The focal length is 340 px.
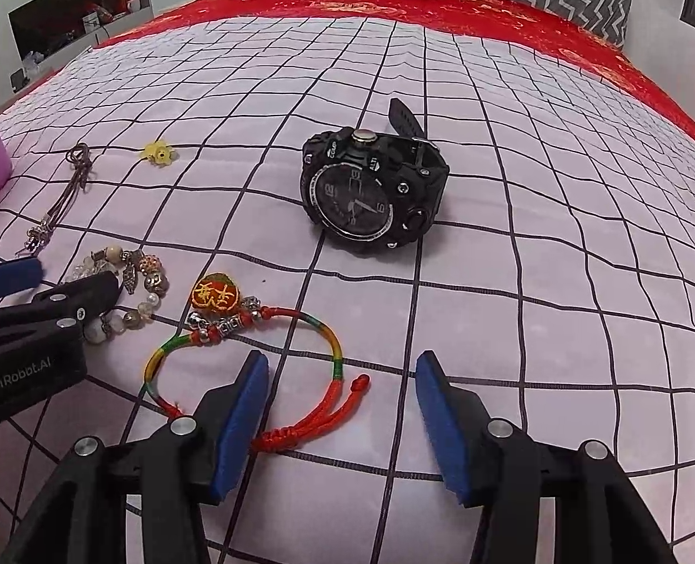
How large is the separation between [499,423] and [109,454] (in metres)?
0.100

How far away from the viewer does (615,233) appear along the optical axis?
16.5cm

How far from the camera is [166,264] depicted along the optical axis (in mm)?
143

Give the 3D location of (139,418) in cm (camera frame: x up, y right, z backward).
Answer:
(-4.9, -7.5, -9.9)

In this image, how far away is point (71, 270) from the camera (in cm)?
14.0

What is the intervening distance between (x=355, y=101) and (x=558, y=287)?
19.7cm

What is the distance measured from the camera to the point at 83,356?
85mm

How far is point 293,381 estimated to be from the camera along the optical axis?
0.114 meters

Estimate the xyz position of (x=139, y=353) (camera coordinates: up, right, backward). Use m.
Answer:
(-0.028, -0.082, -0.115)

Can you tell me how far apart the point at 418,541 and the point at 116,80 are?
0.503m

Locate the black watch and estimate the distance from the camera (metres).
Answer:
(373,194), 0.133 metres

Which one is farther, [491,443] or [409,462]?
[409,462]

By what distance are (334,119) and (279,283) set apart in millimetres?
140

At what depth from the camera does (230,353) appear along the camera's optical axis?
0.119 m

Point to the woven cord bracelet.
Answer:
(250, 344)

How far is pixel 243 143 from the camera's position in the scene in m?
0.196

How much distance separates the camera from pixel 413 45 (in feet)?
1.144

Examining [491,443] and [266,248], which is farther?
[266,248]

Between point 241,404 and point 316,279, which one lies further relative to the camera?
point 316,279
